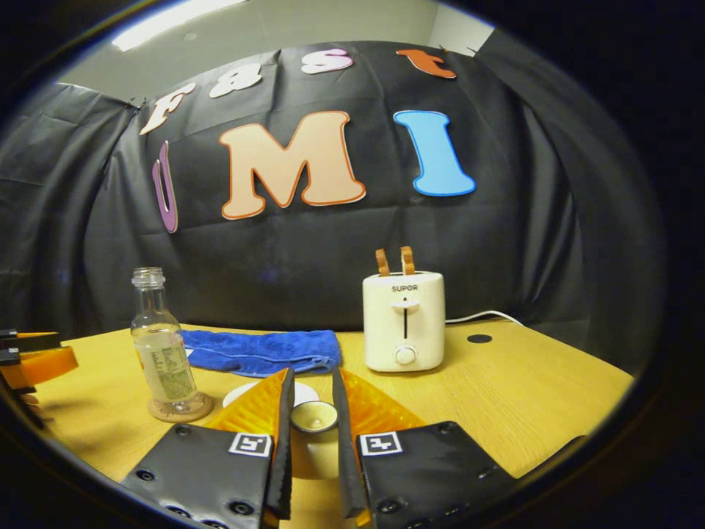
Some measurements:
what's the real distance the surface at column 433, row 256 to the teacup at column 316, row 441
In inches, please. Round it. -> ~21in.
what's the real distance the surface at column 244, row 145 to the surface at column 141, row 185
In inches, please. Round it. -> ~18in.
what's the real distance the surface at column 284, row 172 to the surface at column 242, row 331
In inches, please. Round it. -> ~21in.
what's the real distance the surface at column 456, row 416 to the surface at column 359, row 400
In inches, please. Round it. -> ~8in.
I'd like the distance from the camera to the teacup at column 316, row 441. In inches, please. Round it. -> ~3in.
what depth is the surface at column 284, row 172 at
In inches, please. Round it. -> ~22in.
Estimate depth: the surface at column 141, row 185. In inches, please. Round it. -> ~22in.
